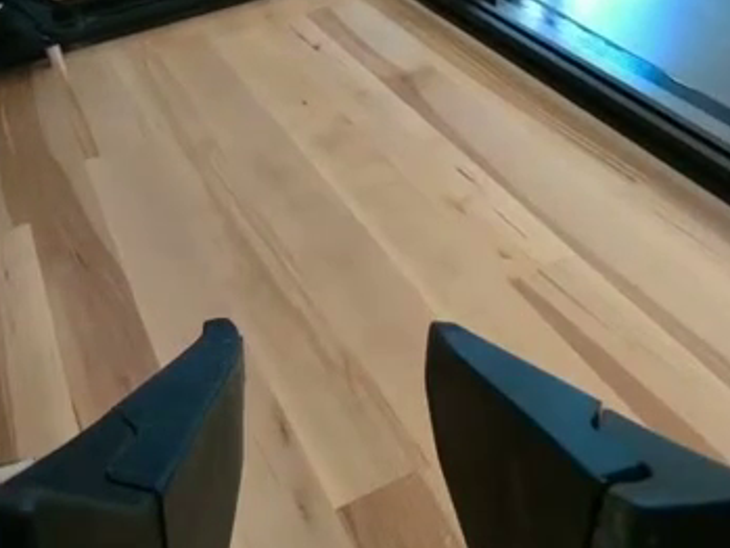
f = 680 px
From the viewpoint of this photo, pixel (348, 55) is 53 cm away.
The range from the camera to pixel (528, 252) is 38 cm.
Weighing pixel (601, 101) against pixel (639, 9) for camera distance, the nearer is pixel (601, 101).
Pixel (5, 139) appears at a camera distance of 46 cm.
